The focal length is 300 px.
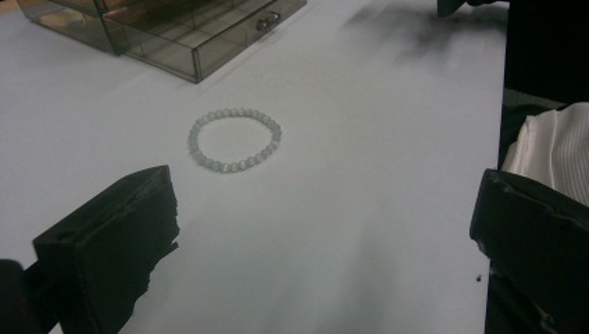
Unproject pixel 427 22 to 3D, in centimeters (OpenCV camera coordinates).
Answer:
(17.0, -18.5, 38.4)

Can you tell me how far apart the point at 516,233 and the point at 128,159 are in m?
0.21

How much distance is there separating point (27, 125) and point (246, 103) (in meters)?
0.16

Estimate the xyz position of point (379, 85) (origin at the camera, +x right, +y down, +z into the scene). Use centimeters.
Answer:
(7.8, -7.5, 27.7)

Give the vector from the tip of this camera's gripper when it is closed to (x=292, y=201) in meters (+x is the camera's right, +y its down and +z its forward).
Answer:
(-0.011, 0.013, 0.070)

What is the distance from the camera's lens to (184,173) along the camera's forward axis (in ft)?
0.63

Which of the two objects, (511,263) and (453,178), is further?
(453,178)

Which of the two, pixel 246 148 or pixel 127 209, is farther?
pixel 246 148

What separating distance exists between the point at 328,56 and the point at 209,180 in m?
0.19

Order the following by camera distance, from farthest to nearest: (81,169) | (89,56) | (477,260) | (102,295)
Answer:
(89,56) > (81,169) > (477,260) > (102,295)

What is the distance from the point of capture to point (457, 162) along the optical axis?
215mm

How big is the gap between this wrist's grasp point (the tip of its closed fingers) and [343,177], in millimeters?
88

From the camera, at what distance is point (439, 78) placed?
293 mm

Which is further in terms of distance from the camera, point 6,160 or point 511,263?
point 6,160

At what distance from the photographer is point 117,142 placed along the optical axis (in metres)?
0.21

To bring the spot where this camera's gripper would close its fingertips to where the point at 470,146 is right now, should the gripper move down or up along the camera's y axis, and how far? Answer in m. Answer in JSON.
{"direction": "up", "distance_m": 0.023}

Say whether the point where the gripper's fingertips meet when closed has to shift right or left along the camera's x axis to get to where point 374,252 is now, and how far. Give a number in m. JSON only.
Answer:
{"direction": "right", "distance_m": 0.034}

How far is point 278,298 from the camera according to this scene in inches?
5.67

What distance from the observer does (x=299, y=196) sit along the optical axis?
0.19m

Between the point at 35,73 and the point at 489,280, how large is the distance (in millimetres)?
368

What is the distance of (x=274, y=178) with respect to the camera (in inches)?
7.64

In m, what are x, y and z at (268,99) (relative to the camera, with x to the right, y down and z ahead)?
(-0.022, -0.056, 0.251)

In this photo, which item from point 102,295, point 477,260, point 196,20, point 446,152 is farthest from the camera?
point 196,20

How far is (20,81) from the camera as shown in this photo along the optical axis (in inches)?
9.71

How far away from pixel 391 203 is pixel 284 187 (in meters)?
0.07

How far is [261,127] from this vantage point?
0.23 meters

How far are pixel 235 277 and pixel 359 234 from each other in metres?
0.07
